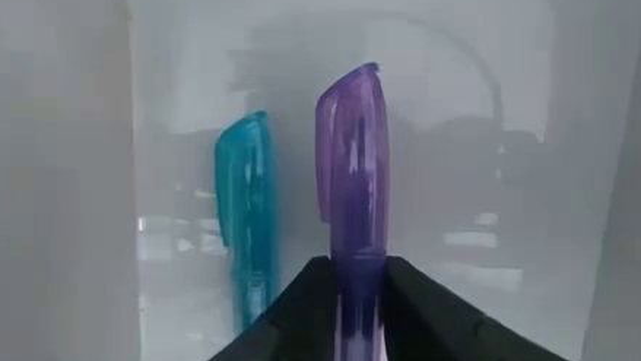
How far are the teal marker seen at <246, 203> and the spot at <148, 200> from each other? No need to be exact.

3 centimetres

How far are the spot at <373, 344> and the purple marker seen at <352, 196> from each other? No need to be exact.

3 centimetres

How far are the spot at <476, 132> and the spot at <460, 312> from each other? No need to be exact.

6 centimetres

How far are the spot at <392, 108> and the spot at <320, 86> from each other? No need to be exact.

2 centimetres

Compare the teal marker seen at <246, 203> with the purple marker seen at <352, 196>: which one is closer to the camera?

the purple marker

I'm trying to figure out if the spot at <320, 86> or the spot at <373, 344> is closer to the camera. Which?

the spot at <373, 344>

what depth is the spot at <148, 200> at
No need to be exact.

12 centimetres

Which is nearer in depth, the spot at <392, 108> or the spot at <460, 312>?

the spot at <460, 312>

